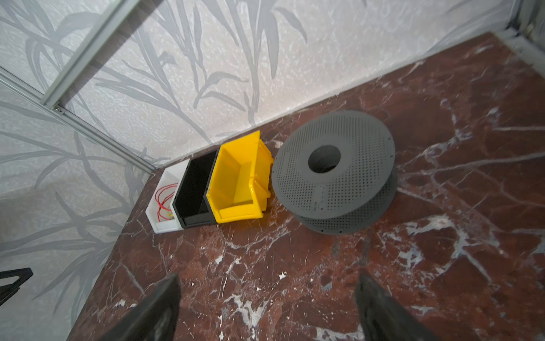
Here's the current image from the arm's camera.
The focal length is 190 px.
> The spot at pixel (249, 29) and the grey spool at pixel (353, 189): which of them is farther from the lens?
the spot at pixel (249, 29)
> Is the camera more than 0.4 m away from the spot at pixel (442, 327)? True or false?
false
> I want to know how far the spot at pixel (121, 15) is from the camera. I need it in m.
0.41 m
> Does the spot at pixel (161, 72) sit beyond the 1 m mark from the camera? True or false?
false
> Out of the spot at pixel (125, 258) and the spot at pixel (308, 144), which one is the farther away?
the spot at pixel (125, 258)
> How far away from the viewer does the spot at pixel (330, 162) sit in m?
0.37 m
